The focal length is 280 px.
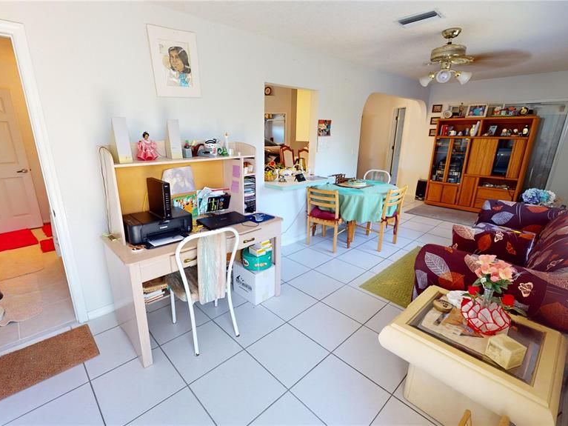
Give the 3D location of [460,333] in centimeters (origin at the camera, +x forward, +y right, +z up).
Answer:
(140, 85, -58)

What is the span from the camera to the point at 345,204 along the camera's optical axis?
11.2 feet

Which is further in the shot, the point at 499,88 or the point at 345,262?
the point at 499,88

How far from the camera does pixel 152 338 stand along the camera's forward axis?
1.98 meters

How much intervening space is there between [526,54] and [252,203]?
3521mm

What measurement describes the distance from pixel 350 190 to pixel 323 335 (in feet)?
6.37

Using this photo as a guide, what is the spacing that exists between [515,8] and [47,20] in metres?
3.11

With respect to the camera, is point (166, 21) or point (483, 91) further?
point (483, 91)

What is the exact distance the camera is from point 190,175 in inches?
89.2

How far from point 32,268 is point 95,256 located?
4.97 feet

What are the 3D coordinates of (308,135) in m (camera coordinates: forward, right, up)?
(3.73, 0.31, 1.04)

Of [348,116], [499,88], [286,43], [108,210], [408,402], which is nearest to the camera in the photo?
[408,402]

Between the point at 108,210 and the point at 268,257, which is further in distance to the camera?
the point at 268,257

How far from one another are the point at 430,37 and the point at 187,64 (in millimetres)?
2249

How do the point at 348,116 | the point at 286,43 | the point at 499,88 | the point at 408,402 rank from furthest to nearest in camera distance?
the point at 499,88
the point at 348,116
the point at 286,43
the point at 408,402

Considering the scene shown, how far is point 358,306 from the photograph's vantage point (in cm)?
245

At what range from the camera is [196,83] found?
228 centimetres

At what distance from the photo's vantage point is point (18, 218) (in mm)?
3868

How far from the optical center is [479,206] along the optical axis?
17.0 ft

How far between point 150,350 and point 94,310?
0.77 meters

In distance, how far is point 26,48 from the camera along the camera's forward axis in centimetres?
155

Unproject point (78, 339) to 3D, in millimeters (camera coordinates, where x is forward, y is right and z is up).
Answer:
(1927, -1499, -918)

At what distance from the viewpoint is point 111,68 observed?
187 cm
